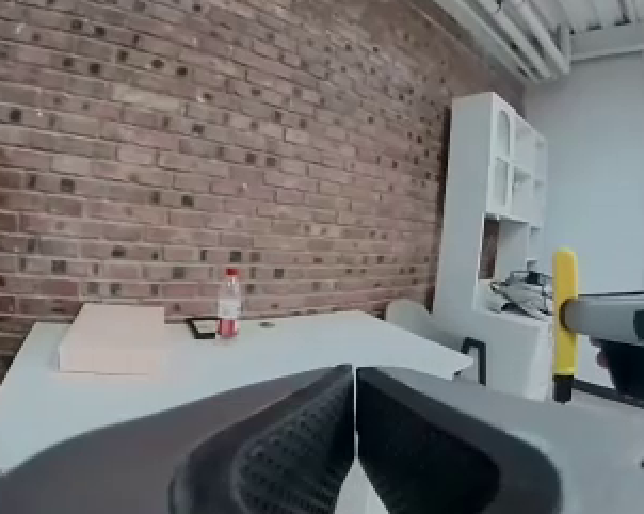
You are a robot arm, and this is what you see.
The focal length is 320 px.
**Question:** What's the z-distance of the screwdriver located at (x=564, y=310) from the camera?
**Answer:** 19.7 cm

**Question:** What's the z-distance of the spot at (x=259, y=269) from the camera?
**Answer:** 118.9 cm

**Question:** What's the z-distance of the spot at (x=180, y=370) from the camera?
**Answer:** 76.2 cm

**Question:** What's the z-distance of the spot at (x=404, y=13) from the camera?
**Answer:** 138.3 cm

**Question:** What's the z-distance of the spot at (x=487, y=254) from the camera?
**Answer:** 209.1 cm

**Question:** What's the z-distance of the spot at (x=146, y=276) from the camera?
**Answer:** 96.5 cm

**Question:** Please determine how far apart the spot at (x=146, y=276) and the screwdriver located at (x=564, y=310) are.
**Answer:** 105.8 cm

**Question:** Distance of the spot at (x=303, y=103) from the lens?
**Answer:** 116.7 cm

